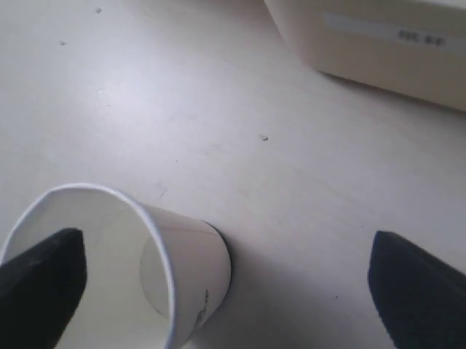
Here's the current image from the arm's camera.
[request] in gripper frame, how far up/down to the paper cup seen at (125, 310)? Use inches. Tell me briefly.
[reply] The gripper should go 2.5 in down.
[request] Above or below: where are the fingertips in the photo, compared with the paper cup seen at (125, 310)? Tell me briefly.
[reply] In the photo, the fingertips are above the paper cup seen at (125, 310).
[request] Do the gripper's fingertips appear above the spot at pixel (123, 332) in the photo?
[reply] Yes.
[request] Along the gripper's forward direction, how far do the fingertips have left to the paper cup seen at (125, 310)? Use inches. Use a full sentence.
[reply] The along-axis distance from the fingertips to the paper cup seen at (125, 310) works out to 1.7 in.
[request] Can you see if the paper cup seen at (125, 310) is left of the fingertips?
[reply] Yes.
